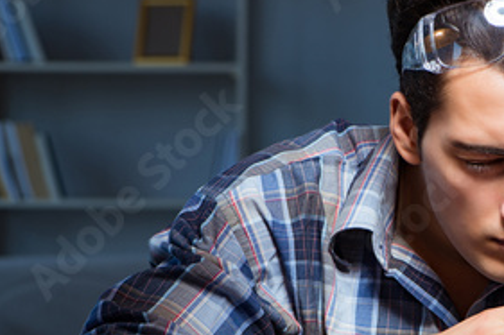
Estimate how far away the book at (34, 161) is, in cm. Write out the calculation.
Edges: (24, 123), (41, 199)
True size ≈ 29.5 cm
Size in pixels = √((41 − 24)² + (199 − 123)²) = 78 px
Focal length ≈ 1050 px
Distance from the camera = focal length × true size ÷ size in pixels = 1050 × 29.5 ÷ 78 = 397.1 cm
